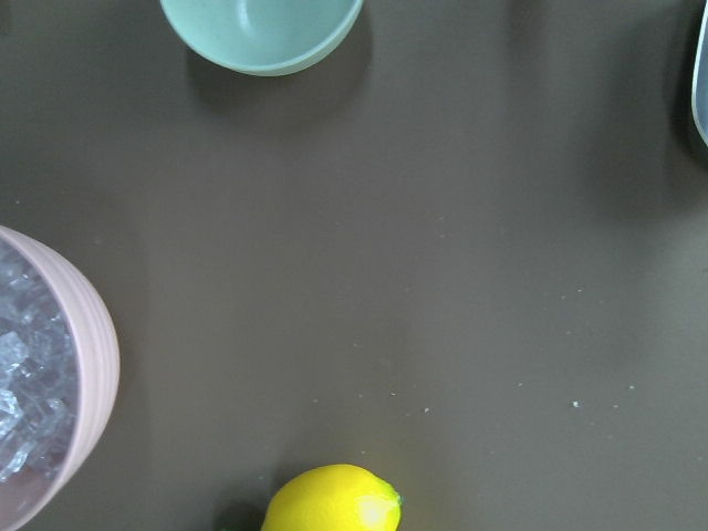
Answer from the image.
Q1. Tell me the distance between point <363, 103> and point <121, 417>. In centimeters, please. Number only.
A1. 29.4

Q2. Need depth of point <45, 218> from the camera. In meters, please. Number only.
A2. 0.391

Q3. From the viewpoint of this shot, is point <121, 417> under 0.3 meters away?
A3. No.

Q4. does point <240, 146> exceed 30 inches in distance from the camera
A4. No.

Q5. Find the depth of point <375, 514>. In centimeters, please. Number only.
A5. 31.5

